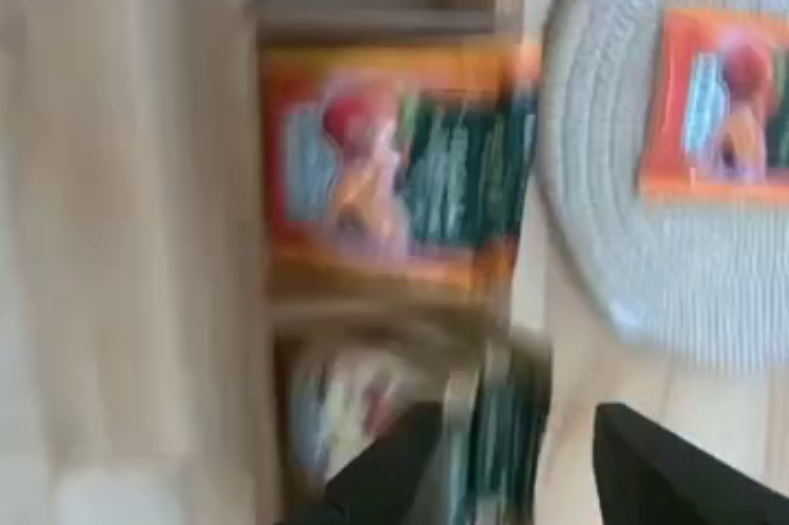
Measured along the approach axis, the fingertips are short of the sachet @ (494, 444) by 87 mm.
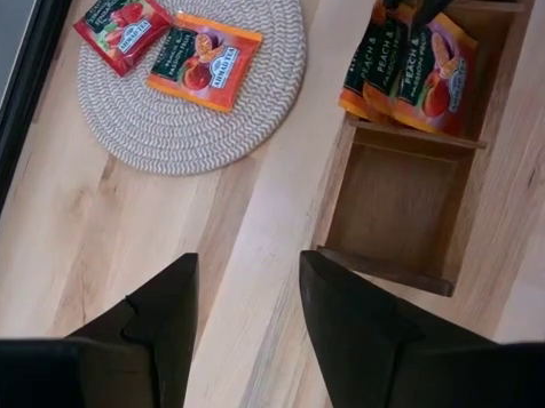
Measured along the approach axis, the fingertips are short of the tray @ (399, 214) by 130 mm.
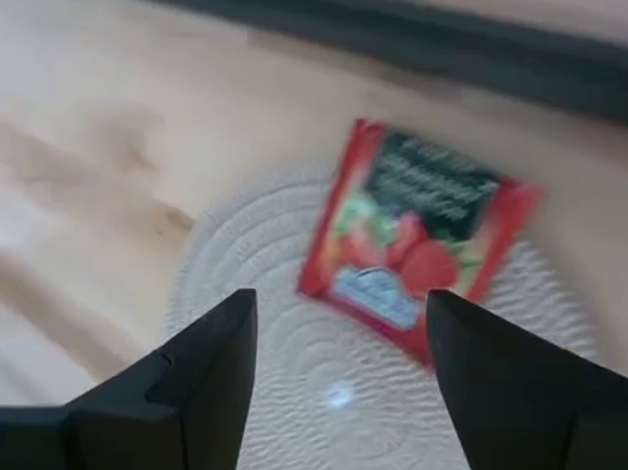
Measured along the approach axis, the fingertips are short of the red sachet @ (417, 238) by 61 mm.
